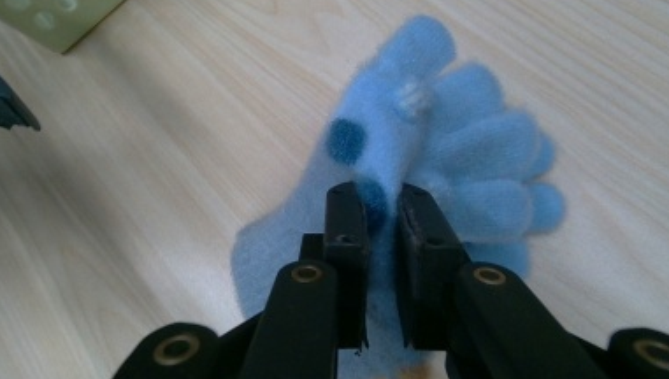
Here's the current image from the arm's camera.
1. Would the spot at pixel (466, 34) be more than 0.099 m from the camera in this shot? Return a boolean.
true
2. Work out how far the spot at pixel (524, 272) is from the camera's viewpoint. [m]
0.150 m
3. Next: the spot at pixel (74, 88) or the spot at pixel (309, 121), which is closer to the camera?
the spot at pixel (309, 121)
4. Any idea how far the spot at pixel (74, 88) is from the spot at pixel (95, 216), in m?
0.083 m
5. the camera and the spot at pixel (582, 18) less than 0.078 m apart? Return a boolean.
false
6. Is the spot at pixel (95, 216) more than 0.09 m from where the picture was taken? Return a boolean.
true
